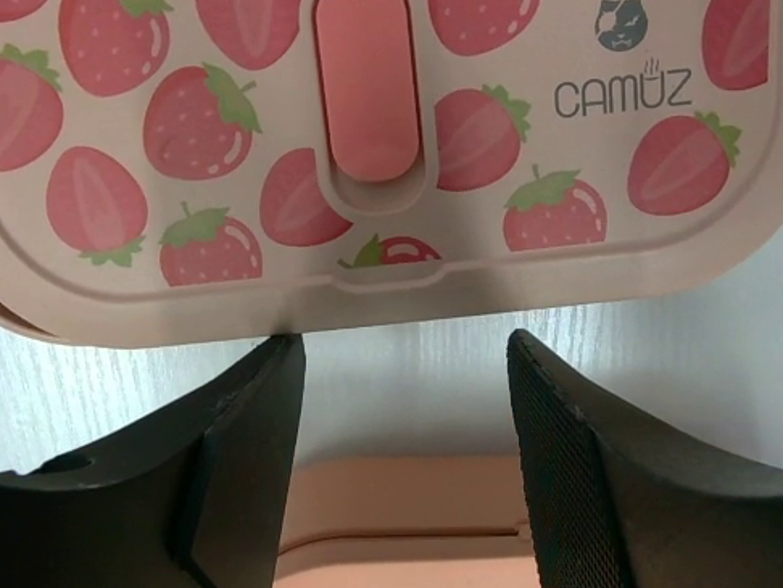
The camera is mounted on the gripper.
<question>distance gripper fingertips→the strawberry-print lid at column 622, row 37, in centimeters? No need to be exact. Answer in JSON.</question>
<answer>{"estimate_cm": 8}</answer>
